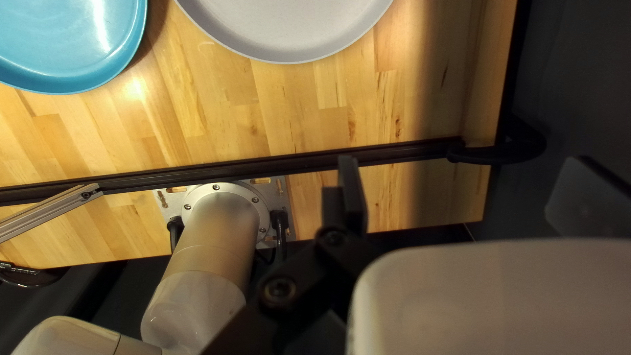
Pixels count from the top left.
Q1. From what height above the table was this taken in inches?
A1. 16.2 in

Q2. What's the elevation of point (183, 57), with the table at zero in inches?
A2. 0.0 in

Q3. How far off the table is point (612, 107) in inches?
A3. 2.0 in

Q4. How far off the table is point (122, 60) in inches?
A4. 0.7 in

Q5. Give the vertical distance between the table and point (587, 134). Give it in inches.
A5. 1.3 in

